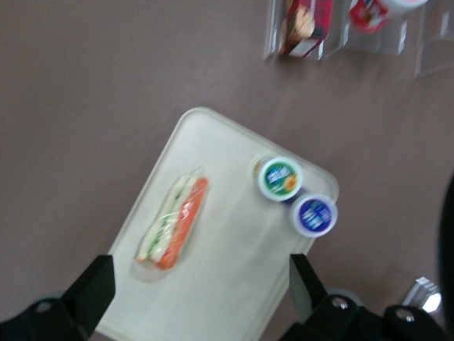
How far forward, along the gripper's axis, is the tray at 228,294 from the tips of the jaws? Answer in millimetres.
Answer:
291
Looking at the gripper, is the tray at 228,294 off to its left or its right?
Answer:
right
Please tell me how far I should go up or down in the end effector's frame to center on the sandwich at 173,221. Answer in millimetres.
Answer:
67 down
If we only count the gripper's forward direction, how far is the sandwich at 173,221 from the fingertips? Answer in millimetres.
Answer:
238
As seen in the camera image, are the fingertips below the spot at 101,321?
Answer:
no
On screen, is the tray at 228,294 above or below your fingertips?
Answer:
below
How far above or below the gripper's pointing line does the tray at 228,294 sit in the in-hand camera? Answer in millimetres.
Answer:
206 down
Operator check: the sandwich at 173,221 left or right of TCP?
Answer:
left
